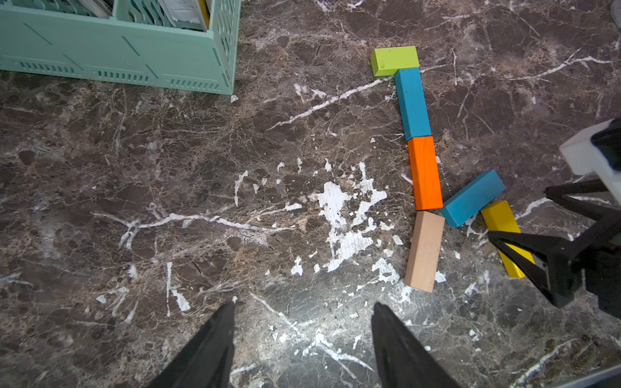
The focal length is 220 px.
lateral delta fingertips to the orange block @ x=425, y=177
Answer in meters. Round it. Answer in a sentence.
Taken left-right from the claw, the orange block @ x=425, y=177 is located 0.16 meters right.
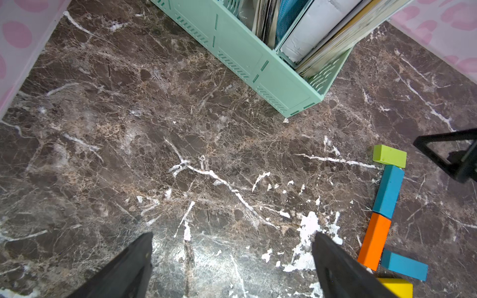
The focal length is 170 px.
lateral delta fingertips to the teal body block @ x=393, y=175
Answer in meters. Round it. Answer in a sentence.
Taken left-right from the claw, the teal body block @ x=393, y=175 is located 0.30 meters right.
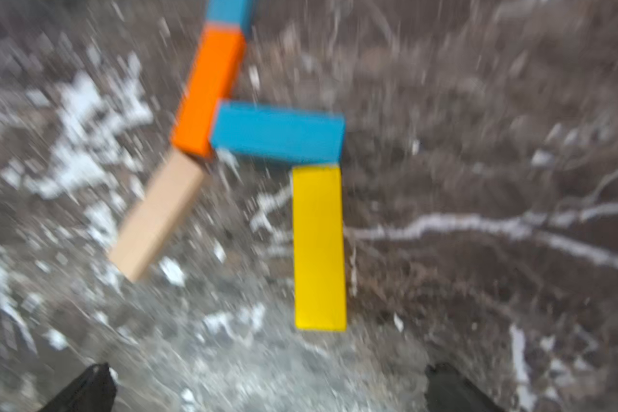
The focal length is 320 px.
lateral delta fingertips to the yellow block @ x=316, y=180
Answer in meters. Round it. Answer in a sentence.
Taken left-right from the claw, the yellow block @ x=316, y=180 is located 0.03 meters right.
